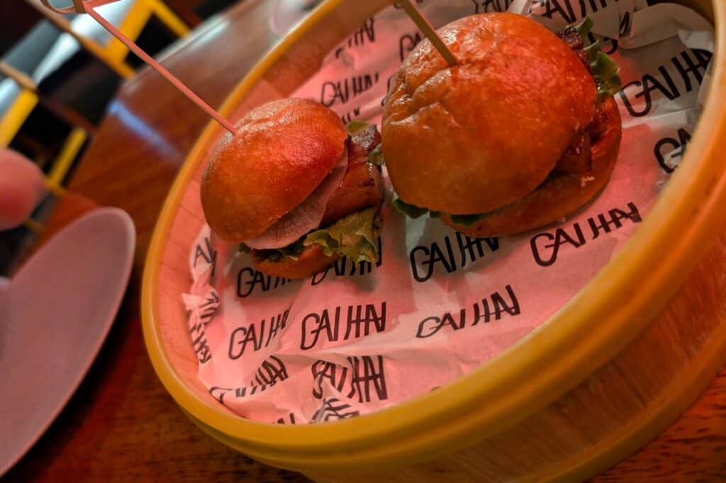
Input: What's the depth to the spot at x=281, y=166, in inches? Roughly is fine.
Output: 13 inches
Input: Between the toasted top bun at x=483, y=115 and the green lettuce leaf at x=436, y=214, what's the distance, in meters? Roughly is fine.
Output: 0.05 meters
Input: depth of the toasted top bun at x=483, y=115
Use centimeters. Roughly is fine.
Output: 27 centimeters
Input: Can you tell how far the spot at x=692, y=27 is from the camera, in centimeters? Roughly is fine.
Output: 30 centimeters
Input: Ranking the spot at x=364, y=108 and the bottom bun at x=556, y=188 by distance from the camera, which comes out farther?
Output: the spot at x=364, y=108
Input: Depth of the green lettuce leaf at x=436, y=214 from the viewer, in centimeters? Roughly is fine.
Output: 31 centimeters
